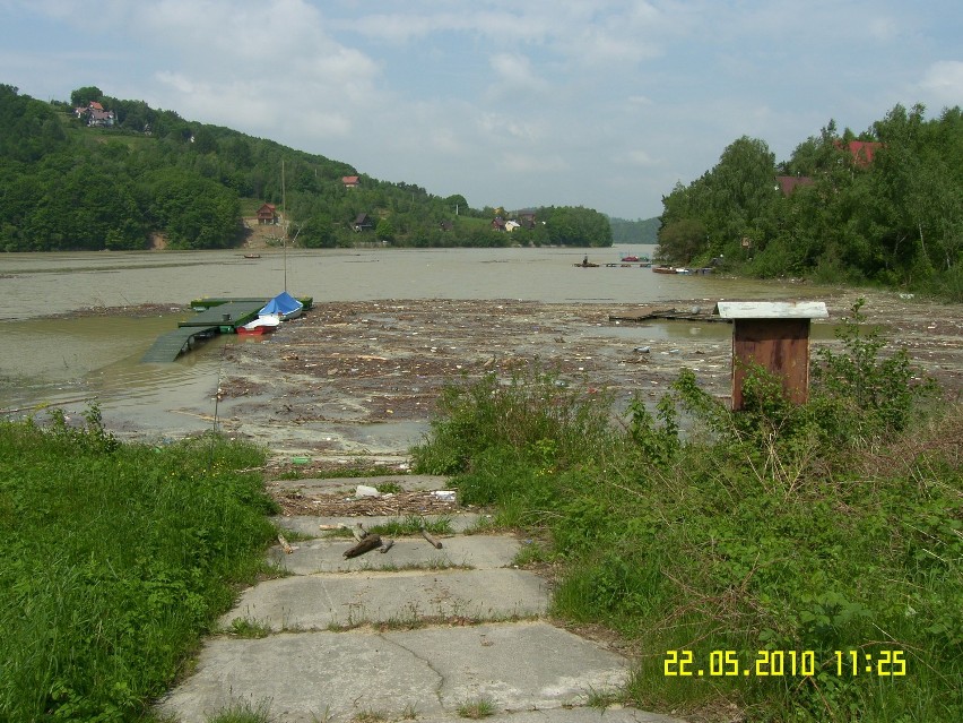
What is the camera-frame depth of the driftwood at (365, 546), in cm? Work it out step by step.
Edges: (343, 554), (381, 537)
True span across the line of sight ≈ 27.1 cm
Span in pixels = √((381 − 343)² + (554 − 537)²) = 42 px
Focal length ≈ 850 px
Depth = focal length × true span ÷ span in pixels = 850 × 27.1 ÷ 42 = 548.5 cm
